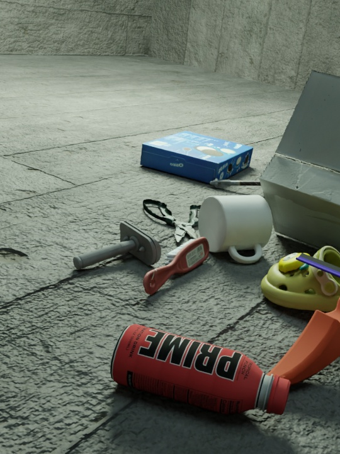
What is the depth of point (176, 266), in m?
0.829
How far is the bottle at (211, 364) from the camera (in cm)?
58.3
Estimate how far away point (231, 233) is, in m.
0.902
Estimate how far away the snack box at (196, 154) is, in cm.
140.2
